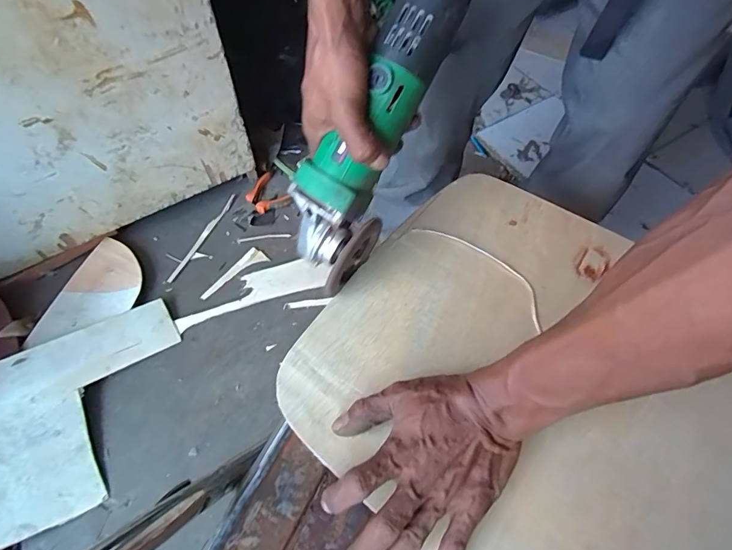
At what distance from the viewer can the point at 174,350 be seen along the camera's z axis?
81.0 centimetres

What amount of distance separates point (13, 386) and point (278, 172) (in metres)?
0.692

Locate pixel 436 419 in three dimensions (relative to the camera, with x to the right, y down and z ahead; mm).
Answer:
(52, 109, 328)

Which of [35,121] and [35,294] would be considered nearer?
[35,121]

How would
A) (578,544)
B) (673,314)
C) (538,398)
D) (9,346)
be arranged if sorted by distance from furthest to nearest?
(9,346), (578,544), (538,398), (673,314)

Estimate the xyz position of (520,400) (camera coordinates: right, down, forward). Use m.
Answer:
(0.107, 0.088, 0.308)

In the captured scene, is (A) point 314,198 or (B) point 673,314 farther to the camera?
(A) point 314,198

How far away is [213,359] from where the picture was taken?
808mm

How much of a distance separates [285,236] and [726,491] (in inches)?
31.79

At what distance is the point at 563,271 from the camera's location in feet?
1.472

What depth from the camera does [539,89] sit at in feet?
4.023

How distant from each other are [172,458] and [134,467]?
6.2 cm

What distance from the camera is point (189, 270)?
0.902 m

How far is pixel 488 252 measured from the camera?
45.9cm

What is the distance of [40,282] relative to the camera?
0.850m

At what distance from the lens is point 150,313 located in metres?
0.825

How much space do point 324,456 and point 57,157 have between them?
710mm

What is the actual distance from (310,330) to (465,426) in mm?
158

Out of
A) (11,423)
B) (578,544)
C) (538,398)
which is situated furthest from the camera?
(11,423)

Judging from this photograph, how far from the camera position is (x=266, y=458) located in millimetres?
345

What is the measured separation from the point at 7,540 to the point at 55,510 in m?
0.065

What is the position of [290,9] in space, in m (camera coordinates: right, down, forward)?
(-0.249, -0.863, 1.385)

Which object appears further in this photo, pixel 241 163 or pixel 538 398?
pixel 241 163
